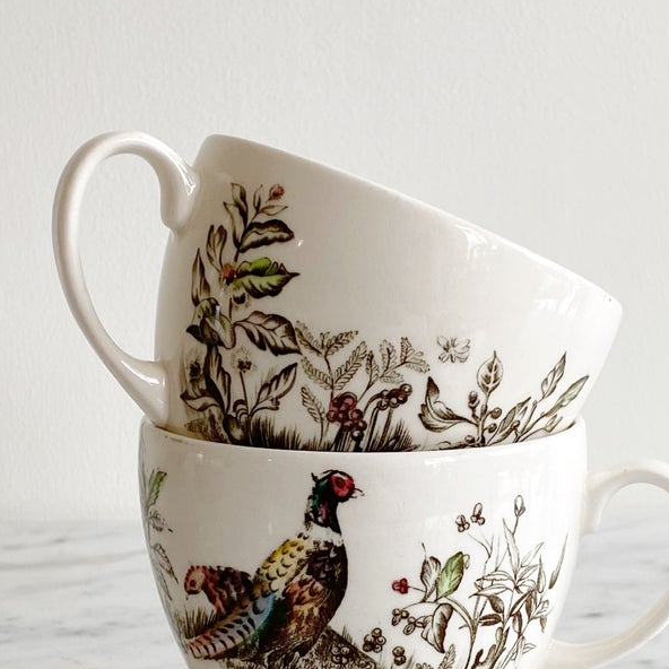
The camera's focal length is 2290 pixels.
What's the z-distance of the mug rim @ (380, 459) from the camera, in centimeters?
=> About 42.7 cm.
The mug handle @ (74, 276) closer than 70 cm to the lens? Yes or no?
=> Yes.
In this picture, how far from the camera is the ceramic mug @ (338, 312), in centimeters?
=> About 42.4 cm.
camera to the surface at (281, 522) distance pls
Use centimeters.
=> About 43.0 cm.
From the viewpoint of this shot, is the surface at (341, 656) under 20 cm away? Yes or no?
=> No.
